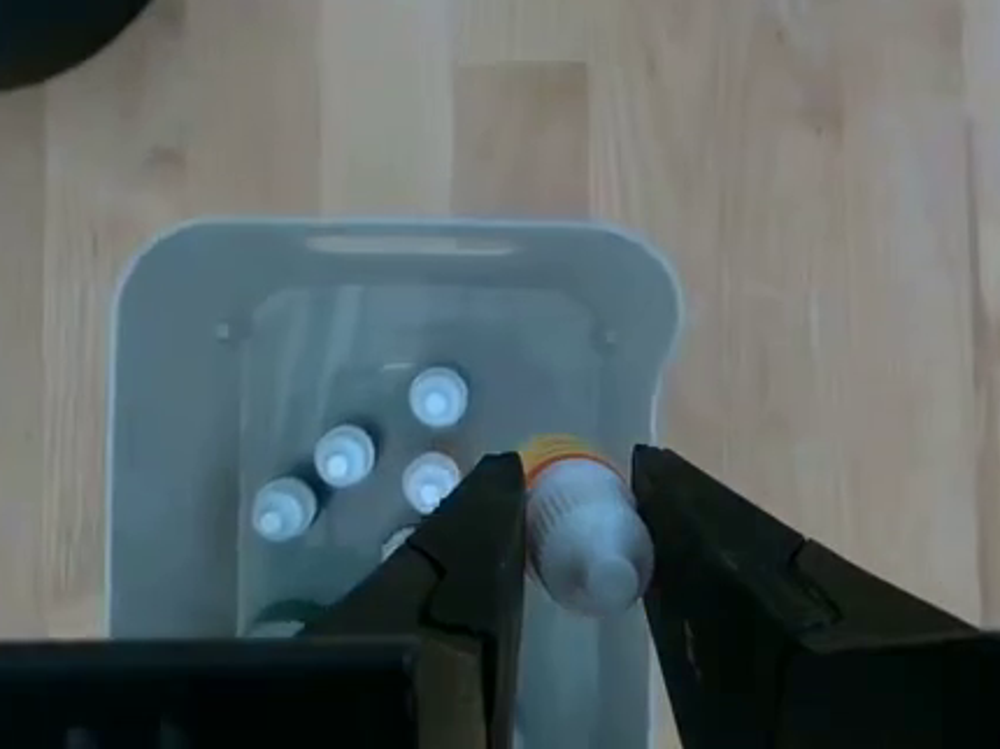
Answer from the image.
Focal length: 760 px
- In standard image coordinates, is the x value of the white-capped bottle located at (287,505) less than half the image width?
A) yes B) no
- A
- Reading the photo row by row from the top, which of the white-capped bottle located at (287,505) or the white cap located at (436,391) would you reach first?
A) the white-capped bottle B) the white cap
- B
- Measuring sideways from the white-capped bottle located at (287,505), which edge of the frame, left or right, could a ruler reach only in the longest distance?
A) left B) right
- B
